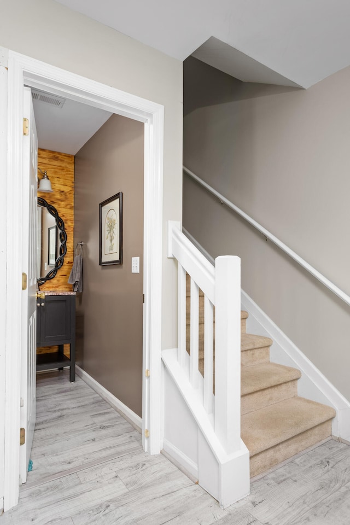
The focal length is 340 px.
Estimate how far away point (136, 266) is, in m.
2.525
